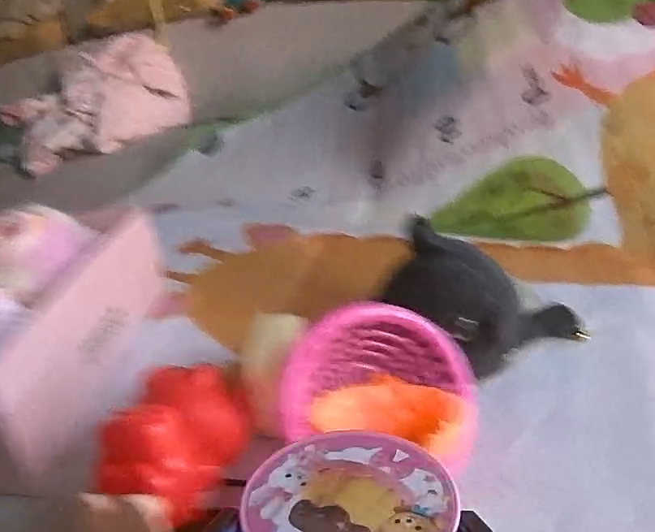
i need the depth for the point at column 256, row 6
=> I'd estimate 1.32m.
Next: the point at column 405, row 335 or the point at column 191, row 250, which is closer to the camera?
=> Closer: the point at column 405, row 335
What distance is the point at column 19, row 245 from the camera at?
=> I'd say 0.30m.
Seen from the camera, which is farther off, the point at column 195, row 248 or the point at column 124, row 210?
=> I think the point at column 195, row 248.
What's the distance between the point at column 191, row 250 and the point at column 256, row 6?
=> Around 1.03m.
How far from the point at column 19, row 245 is the point at column 405, row 335?
=> Somewhere around 0.21m.
